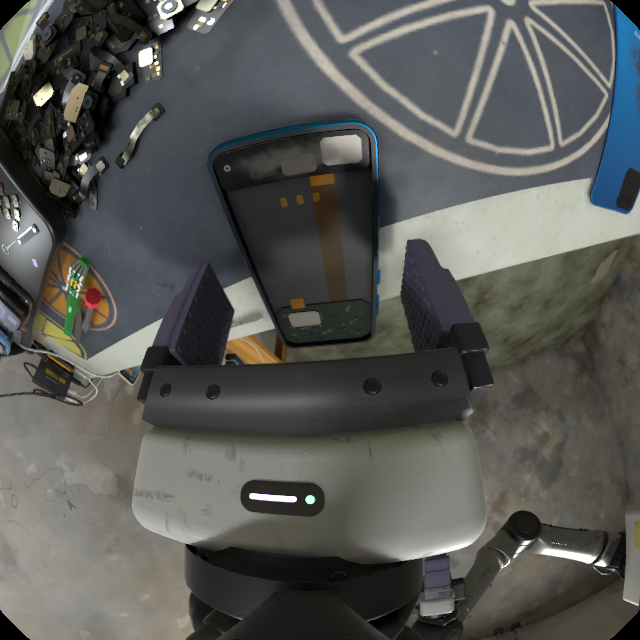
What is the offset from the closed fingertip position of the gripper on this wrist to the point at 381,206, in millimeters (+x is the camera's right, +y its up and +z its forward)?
(37, 37, -7)

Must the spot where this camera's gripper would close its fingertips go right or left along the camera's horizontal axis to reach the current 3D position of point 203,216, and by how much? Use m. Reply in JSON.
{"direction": "left", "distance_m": 0.058}

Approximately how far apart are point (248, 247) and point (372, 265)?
2.85 inches

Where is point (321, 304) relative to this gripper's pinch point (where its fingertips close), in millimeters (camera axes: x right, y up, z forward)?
(6, -11, 48)

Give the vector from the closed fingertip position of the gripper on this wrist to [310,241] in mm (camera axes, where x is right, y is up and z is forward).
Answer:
(0, 21, 8)

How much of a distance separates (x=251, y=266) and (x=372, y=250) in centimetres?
6.9

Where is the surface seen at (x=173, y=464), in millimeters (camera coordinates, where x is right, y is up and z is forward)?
(-38, -38, 53)

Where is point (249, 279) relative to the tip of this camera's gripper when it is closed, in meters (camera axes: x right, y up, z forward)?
(-0.041, 0.005, 0.035)

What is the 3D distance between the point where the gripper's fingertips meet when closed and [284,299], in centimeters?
5.0

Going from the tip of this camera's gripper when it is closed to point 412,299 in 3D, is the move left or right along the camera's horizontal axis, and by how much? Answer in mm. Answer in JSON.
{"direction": "right", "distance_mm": 47}

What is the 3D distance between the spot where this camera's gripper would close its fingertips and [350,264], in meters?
0.03

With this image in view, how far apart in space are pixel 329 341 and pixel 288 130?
0.16m

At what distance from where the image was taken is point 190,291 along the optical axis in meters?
0.11

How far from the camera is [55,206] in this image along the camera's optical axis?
9.2 centimetres

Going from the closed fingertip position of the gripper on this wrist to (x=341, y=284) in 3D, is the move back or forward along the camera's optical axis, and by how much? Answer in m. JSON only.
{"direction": "forward", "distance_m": 0.035}

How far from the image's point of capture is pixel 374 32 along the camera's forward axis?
0.06 metres

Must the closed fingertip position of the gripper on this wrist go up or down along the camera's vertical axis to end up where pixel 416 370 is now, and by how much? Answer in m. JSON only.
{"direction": "down", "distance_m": 0.034}

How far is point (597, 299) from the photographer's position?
122.2 cm

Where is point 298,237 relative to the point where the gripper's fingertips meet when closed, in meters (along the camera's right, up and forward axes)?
(-0.006, 0.023, 0.006)

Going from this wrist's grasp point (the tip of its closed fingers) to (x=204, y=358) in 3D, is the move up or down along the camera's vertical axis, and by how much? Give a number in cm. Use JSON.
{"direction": "down", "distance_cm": 3.9}
